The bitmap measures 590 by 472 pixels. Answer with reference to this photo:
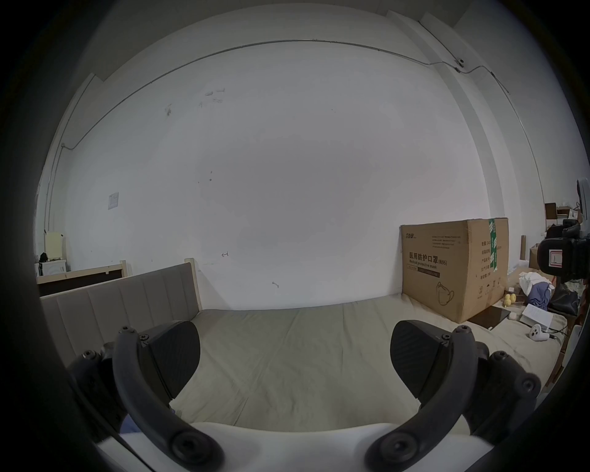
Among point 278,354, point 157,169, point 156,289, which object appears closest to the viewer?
point 278,354

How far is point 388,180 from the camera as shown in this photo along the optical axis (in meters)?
1.13

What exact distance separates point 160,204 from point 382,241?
1.73 meters

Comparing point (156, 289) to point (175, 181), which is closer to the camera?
point (156, 289)

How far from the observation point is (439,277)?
2.371 ft

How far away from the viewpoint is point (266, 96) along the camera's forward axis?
1.13m

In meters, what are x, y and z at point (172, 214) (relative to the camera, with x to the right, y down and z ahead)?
(-0.947, -0.170, 1.126)

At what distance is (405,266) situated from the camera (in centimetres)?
108.3

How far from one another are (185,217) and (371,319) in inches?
55.26

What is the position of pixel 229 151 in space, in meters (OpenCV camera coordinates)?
(-0.485, -0.630, 1.130)

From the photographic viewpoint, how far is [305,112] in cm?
113.3

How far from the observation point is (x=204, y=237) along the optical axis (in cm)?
113.0

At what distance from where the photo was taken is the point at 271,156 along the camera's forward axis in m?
1.13

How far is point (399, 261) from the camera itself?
113.4cm

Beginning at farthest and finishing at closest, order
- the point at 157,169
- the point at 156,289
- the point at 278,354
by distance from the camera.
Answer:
the point at 157,169
the point at 156,289
the point at 278,354

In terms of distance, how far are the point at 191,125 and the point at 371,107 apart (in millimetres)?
1553

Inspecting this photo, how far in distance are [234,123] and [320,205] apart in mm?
937

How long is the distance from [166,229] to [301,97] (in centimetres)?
151.7

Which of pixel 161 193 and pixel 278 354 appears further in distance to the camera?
pixel 161 193

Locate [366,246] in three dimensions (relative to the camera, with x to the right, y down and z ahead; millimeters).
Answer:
(485, 67, 1133)

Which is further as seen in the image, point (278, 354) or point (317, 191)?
point (317, 191)

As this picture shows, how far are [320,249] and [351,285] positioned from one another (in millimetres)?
336

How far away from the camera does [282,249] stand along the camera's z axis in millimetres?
1133
